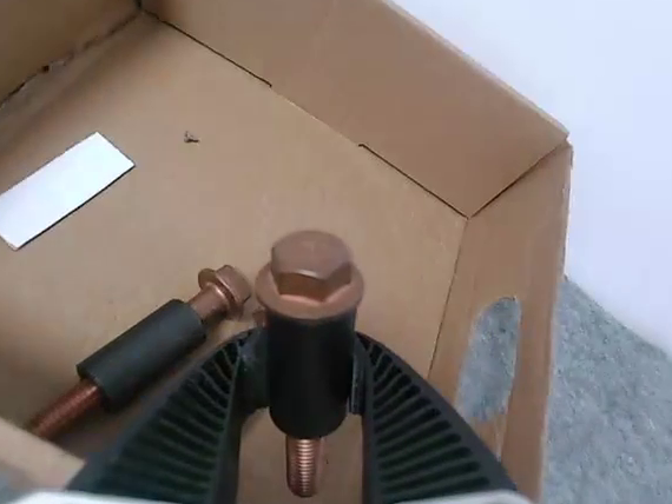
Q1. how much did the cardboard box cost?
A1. Can't tell the box's price from a photo.

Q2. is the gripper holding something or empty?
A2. holding a bolt

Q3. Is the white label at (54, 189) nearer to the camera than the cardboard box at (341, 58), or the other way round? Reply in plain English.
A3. the white label

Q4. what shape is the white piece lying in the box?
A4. a rectangle

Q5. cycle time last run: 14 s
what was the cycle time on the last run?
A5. 14 s

